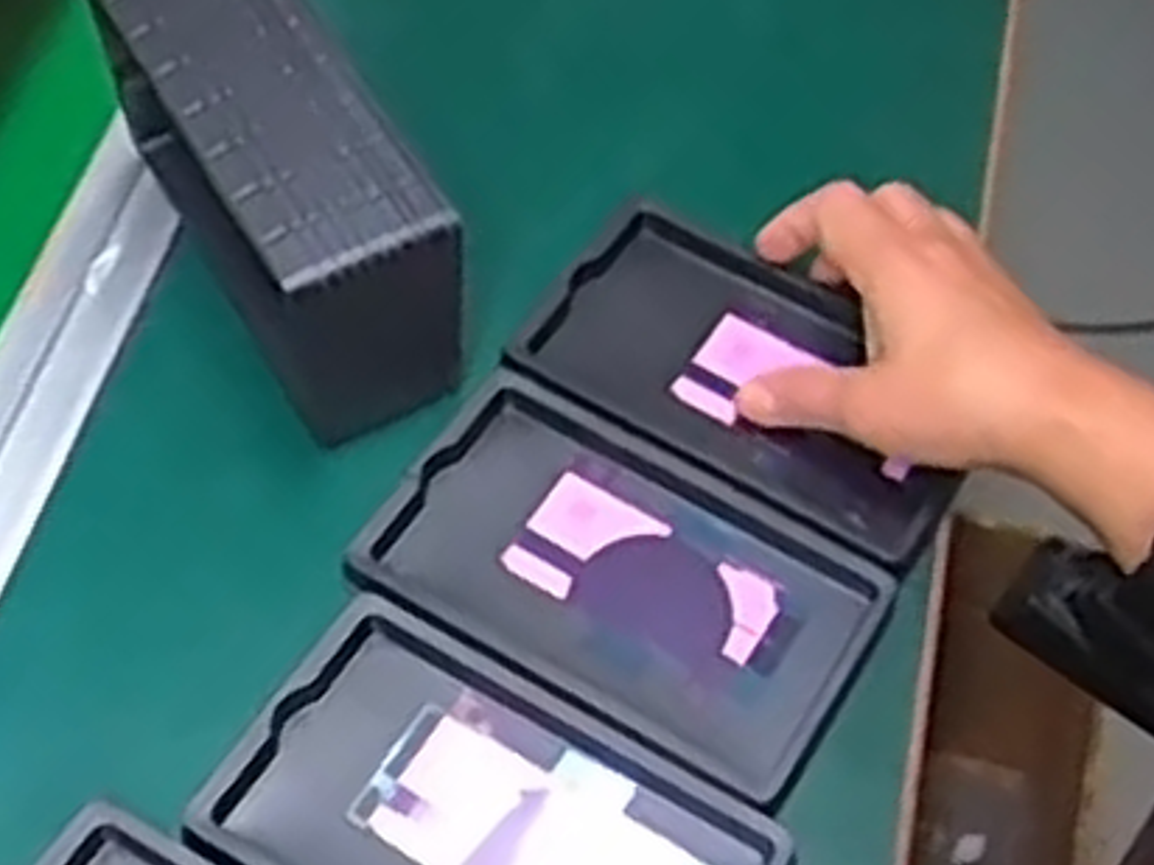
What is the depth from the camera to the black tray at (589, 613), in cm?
57.6
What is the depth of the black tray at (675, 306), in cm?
62.0
